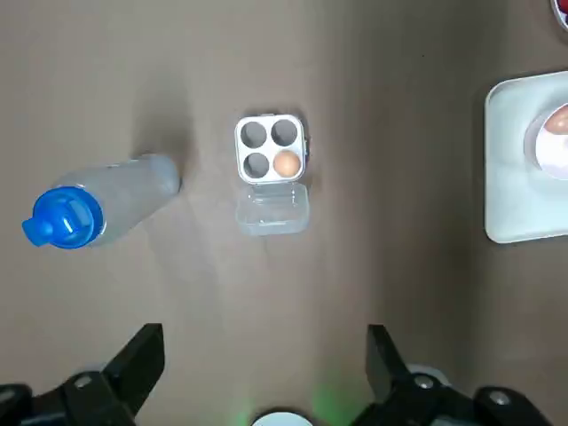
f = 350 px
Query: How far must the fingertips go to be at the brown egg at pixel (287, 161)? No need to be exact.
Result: Approx. 38 cm.
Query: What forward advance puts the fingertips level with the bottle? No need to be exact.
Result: Approx. 19 cm.
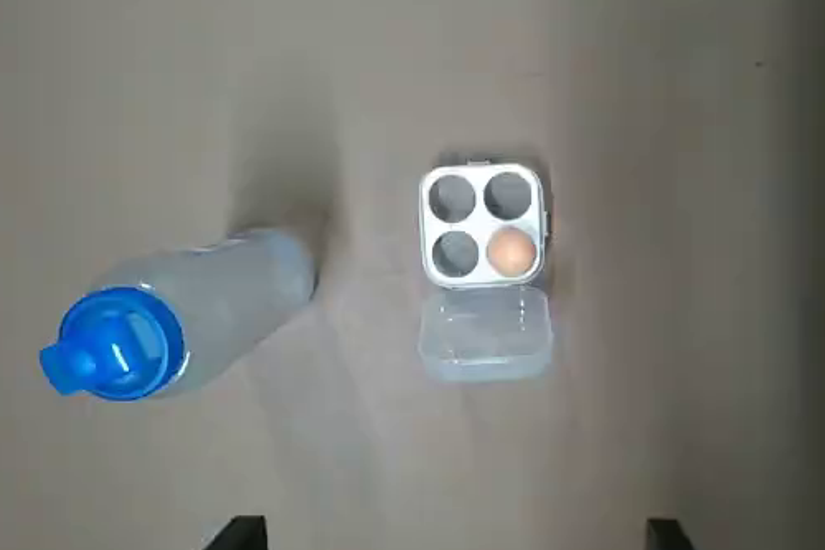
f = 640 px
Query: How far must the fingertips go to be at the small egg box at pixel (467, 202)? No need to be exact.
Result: Approx. 42 cm.
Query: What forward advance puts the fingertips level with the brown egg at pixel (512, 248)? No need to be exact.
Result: Approx. 38 cm.
